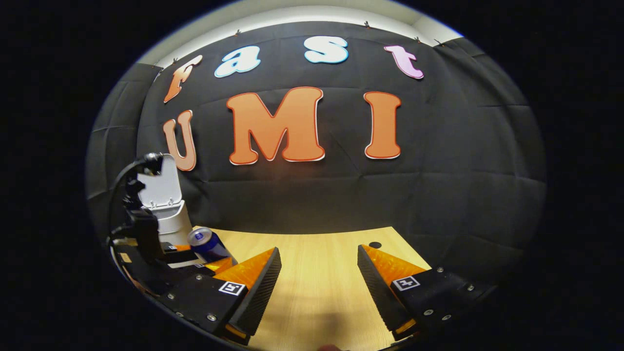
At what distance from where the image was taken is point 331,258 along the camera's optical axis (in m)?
0.492

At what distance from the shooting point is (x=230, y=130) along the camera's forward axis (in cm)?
50.5

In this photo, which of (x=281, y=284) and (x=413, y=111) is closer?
(x=281, y=284)

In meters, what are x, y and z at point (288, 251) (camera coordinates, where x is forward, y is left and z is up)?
(0.544, 0.093, -0.315)

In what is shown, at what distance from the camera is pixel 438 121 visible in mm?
472

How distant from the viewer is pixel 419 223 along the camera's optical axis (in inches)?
24.72

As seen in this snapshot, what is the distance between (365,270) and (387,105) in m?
0.588

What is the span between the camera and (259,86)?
0.457m

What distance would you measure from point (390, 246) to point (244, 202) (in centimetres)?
62.9

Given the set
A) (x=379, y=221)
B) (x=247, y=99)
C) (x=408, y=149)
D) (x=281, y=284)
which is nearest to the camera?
(x=281, y=284)

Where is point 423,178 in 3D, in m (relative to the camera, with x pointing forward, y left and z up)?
(0.557, -0.481, 0.005)

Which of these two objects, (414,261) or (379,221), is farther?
(379,221)

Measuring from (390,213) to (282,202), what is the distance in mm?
472

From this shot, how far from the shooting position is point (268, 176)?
564 millimetres

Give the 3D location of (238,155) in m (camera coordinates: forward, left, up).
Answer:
(0.534, 0.278, 0.104)

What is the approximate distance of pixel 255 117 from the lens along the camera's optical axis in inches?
19.18

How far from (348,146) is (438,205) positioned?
0.583m

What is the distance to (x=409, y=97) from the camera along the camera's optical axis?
1.488ft

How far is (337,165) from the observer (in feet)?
1.804

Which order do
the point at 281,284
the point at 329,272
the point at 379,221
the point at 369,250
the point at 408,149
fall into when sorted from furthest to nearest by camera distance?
1. the point at 379,221
2. the point at 408,149
3. the point at 329,272
4. the point at 281,284
5. the point at 369,250

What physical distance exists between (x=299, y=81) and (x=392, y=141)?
42.3 cm

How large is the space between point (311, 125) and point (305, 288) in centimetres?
58.6
